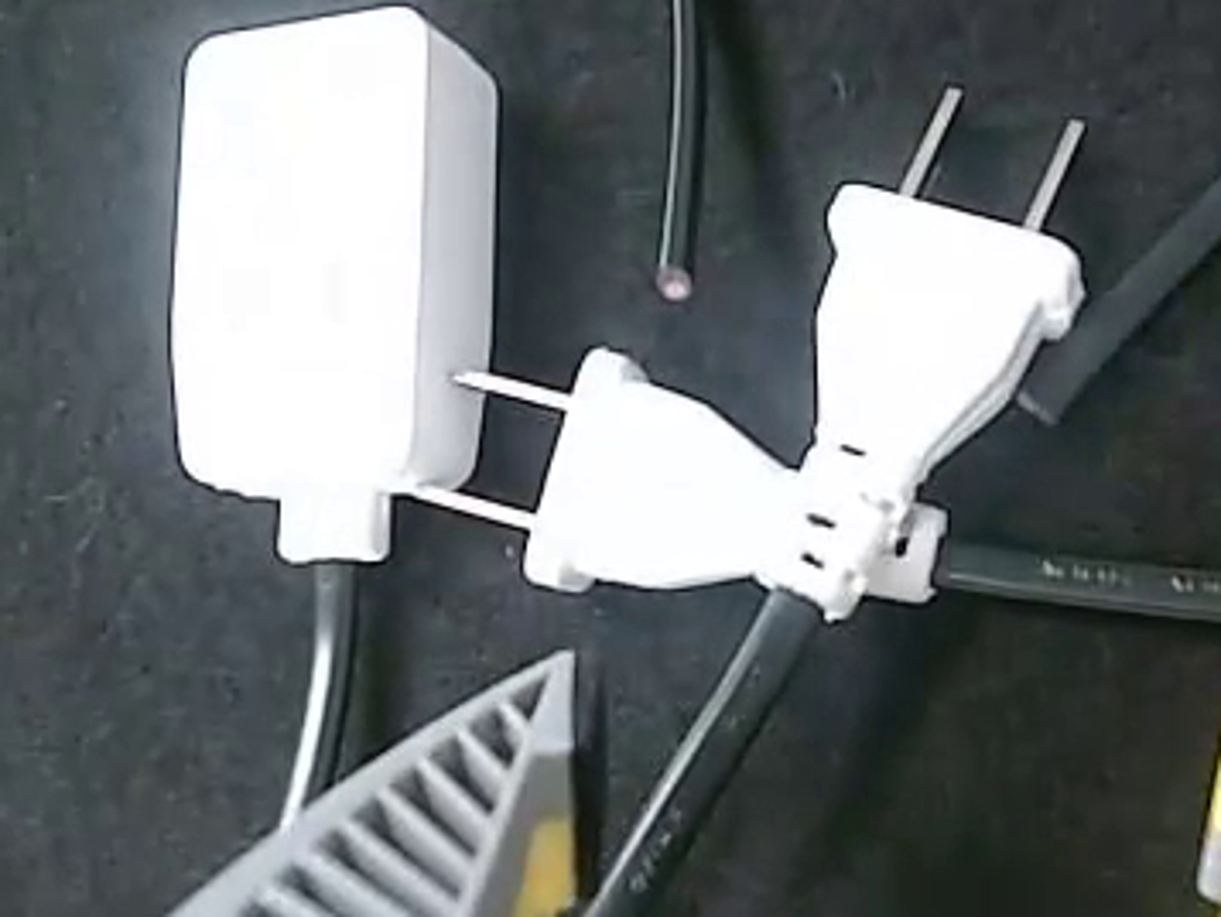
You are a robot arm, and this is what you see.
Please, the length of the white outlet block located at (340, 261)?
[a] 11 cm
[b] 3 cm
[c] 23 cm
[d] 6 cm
[d] 6 cm
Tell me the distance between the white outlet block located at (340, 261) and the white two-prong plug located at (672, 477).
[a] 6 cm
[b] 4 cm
[b] 4 cm
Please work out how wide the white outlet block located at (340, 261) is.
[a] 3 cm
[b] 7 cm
[a] 3 cm
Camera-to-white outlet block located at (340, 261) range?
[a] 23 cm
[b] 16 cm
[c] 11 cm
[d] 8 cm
[b] 16 cm
